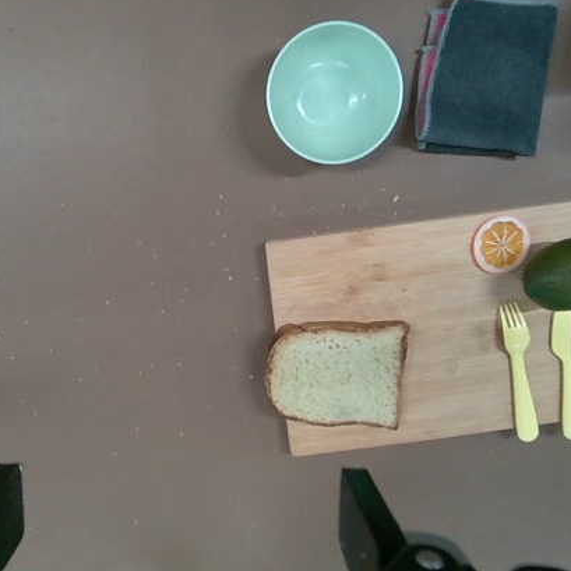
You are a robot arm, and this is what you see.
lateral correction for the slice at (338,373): Right.
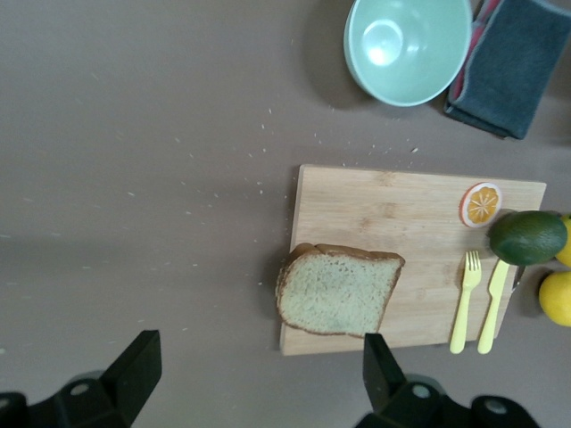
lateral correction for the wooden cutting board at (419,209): Right.
